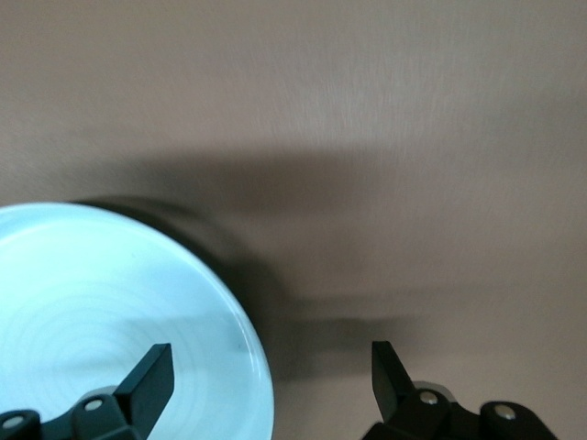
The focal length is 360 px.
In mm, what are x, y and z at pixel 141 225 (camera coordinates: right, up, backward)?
(-67, -2, -155)

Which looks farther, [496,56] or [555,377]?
[555,377]

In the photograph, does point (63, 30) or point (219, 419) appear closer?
point (63, 30)

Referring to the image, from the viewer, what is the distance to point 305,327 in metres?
0.175

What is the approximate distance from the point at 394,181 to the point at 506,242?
60 mm

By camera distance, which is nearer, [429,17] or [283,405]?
[429,17]

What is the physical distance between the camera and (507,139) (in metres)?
0.155

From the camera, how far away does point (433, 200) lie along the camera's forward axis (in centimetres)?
16.1

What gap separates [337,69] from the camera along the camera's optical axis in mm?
152

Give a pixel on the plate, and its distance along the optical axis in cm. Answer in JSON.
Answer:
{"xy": [92, 302], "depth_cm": 17.5}

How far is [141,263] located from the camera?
17.0 cm

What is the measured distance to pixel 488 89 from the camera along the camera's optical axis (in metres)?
0.151

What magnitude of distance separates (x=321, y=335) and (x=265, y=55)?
13.3 cm

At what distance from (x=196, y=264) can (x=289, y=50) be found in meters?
0.102

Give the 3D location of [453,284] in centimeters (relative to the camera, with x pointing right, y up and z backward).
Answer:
(7.5, -3.0, -16.8)

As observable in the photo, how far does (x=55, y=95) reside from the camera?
159 millimetres

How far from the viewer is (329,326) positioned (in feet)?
0.574
